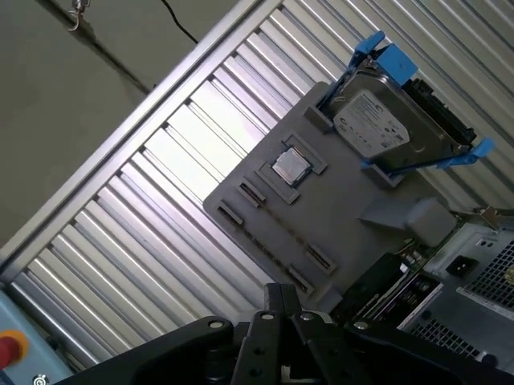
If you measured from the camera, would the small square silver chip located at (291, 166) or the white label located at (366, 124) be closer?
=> The white label
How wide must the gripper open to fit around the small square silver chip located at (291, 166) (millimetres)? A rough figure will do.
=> 35 millimetres
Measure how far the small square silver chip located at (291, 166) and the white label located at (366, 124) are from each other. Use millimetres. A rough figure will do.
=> 96 millimetres
